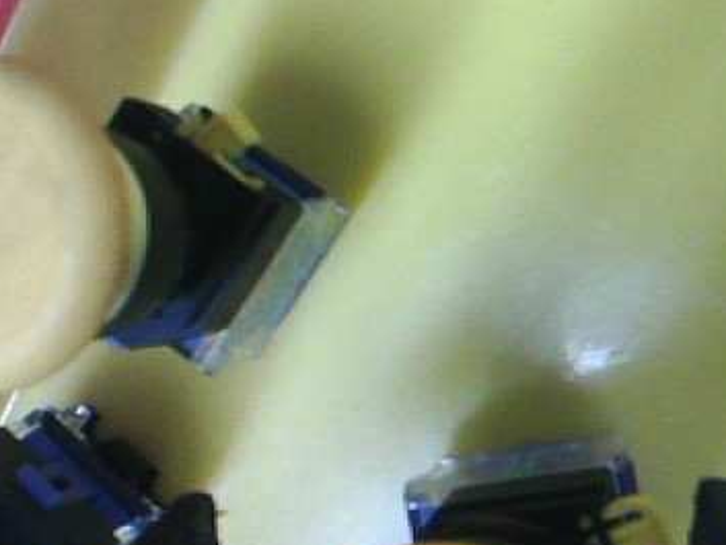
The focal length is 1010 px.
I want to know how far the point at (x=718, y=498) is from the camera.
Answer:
Approximately 107 mm
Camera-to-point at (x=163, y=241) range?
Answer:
Approximately 135 mm
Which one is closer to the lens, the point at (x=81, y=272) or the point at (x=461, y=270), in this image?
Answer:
The point at (x=81, y=272)
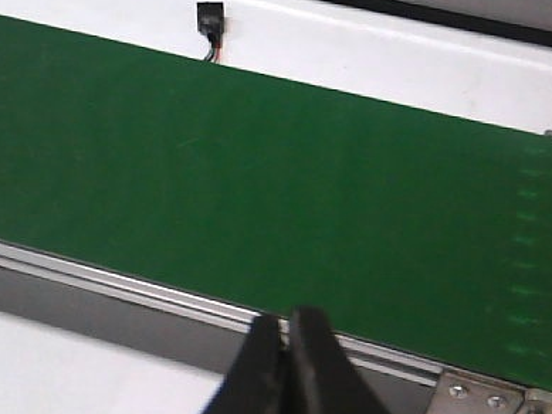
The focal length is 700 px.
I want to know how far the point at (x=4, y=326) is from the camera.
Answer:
Approximately 374 mm
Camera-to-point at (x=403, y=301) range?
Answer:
Approximately 308 mm
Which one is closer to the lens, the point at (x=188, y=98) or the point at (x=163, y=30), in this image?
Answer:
The point at (x=188, y=98)
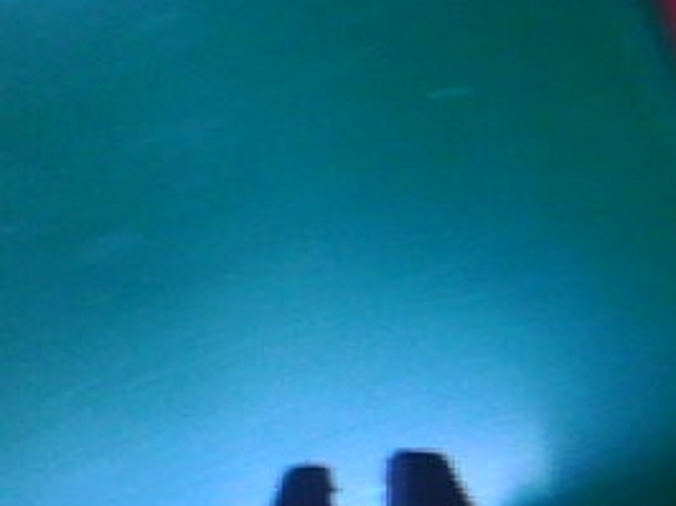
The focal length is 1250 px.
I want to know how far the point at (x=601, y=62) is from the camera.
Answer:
Approximately 225 mm
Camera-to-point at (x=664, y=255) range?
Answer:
Approximately 216 mm
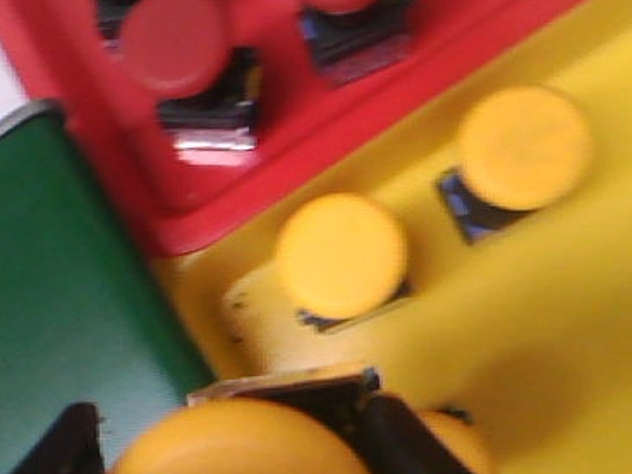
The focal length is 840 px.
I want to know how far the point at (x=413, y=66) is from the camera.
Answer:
Approximately 342 mm
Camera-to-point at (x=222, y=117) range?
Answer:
Approximately 308 mm
